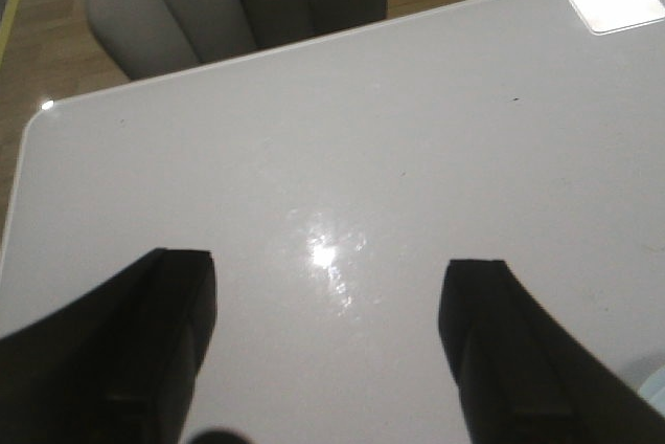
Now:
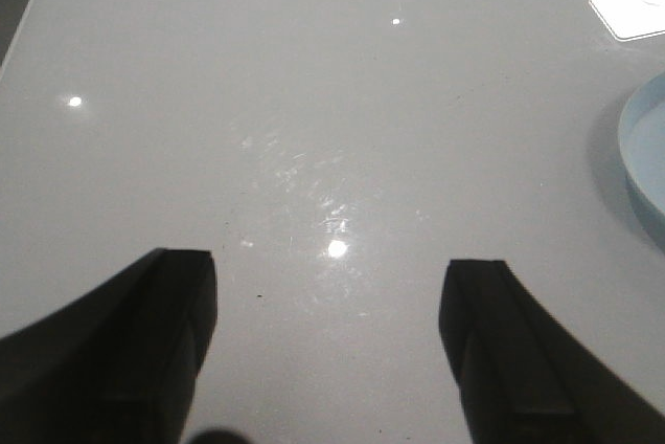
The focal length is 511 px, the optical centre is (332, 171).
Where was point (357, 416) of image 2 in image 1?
out of view
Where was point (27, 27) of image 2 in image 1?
[17, 220]
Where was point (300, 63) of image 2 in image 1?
[305, 299]
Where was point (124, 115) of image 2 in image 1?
hidden
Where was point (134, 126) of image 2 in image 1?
hidden
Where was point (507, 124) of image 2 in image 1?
hidden
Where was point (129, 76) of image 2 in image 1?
hidden
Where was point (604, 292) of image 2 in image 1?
out of view
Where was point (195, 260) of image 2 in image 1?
on the gripper
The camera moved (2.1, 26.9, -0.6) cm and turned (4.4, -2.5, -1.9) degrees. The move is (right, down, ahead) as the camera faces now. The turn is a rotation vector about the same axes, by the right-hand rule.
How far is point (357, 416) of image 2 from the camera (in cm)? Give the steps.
Same point in image 1: out of view, so can't triangulate
Depth ≈ 29.8 cm
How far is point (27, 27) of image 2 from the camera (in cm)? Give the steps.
Same point in image 1: (17, 220)
Lens distortion: small
With the camera's turn undone = (17, 220) rotated by (-4.4, 2.5, 1.9) degrees = (42, 248)
Disparity in y = 248 − 27 = 221 px
Pixels from centre = 248 − 171 = 77 px
Depth = (focal length × move down − pixels from centre × move ahead) / disparity = (511 × 26.9 − 77 × (-0.6)) / 221 = (13745.9 − (-46.2)) / 221 = 13792.1 / 221 = 62.4 cm
